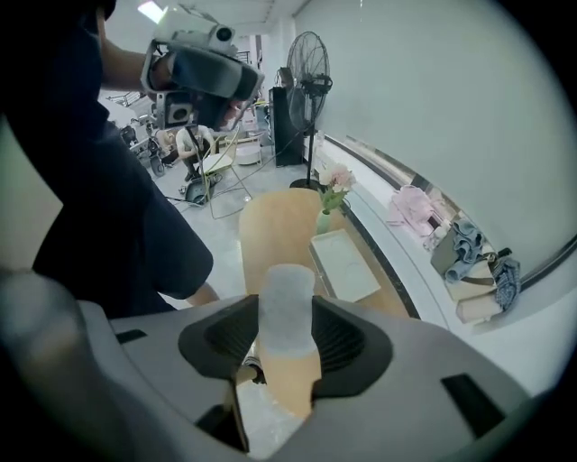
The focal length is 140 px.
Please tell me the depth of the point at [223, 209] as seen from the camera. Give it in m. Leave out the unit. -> 1.37
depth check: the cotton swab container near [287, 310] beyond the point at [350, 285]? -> no
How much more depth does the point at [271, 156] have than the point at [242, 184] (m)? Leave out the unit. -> 0.58
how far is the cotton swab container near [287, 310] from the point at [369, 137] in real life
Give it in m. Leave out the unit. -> 1.39
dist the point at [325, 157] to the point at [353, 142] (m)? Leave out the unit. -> 0.35
